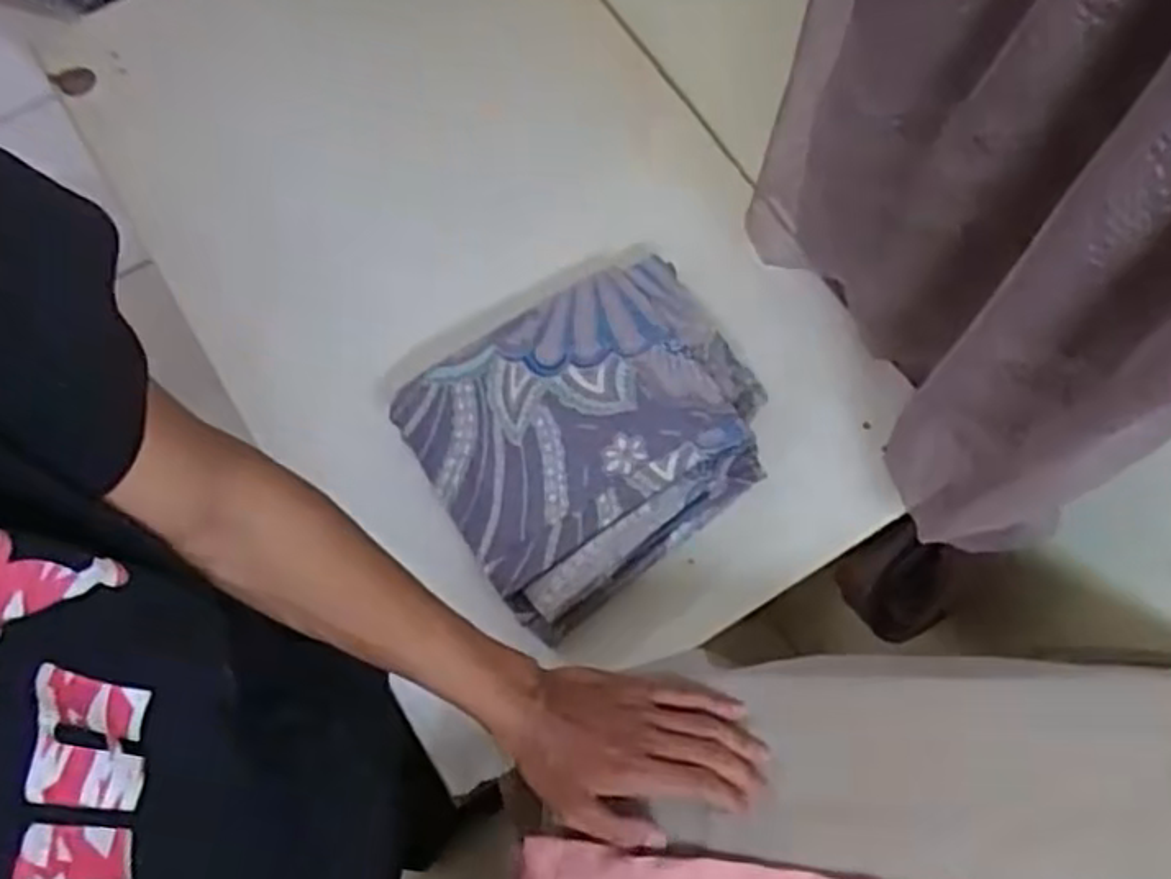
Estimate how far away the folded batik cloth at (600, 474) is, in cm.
78.8
